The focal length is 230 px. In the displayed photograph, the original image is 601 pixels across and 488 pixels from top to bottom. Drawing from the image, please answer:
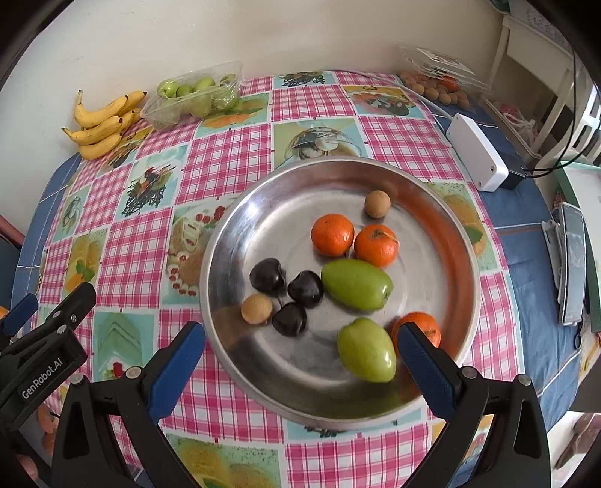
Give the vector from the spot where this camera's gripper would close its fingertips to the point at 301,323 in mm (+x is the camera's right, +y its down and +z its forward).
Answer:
(1, 13, 39)

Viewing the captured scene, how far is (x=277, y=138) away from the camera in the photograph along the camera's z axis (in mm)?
272

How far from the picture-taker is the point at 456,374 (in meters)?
0.06

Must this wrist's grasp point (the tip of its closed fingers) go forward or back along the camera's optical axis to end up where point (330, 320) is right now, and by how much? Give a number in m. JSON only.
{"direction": "forward", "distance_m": 0.055}

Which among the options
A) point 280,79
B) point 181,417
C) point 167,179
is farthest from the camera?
point 280,79

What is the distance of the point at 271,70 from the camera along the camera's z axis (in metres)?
0.35

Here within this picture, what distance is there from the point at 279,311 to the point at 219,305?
0.157 ft

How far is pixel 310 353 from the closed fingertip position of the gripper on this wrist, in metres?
0.06

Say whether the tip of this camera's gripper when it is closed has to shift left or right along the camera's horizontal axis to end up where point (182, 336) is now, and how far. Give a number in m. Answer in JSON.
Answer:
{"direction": "left", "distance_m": 0.052}

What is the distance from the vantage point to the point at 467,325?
0.467 ft

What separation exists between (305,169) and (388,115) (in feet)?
0.63

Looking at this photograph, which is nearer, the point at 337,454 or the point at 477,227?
the point at 337,454

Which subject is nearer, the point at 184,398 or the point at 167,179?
the point at 184,398

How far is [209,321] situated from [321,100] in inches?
13.53

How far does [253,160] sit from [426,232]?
211 millimetres

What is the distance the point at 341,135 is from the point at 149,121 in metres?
0.33

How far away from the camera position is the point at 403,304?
18.2cm

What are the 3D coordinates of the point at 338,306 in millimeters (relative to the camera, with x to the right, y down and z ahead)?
(33, 40, 188)

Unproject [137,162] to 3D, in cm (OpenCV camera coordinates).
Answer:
(-27.5, -16.2, 29.4)

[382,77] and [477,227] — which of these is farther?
[382,77]

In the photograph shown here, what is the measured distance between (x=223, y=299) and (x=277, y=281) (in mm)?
47

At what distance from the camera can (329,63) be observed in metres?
0.34

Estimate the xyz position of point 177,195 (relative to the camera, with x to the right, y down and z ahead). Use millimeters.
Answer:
(-154, -78, 252)

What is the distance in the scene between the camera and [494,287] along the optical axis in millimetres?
175

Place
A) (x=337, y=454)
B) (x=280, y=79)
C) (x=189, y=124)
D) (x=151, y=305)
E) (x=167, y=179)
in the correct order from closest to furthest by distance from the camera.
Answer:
1. (x=337, y=454)
2. (x=151, y=305)
3. (x=167, y=179)
4. (x=189, y=124)
5. (x=280, y=79)

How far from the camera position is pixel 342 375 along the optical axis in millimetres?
165

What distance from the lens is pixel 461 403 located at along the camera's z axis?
47 mm
